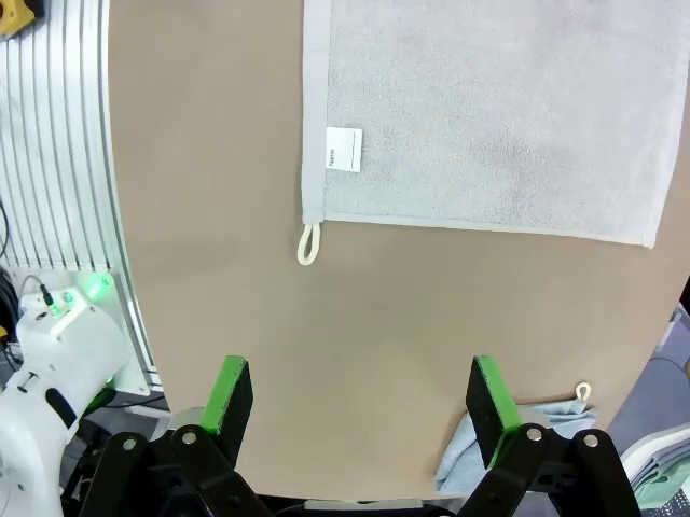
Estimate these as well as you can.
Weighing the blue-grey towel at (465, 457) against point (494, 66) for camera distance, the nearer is point (494, 66).
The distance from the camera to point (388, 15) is 23.1 cm.
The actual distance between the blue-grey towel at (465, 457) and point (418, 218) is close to 31.1 cm.
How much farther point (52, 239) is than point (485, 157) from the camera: 18.8 cm.
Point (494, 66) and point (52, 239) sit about 60.0 cm from each other.
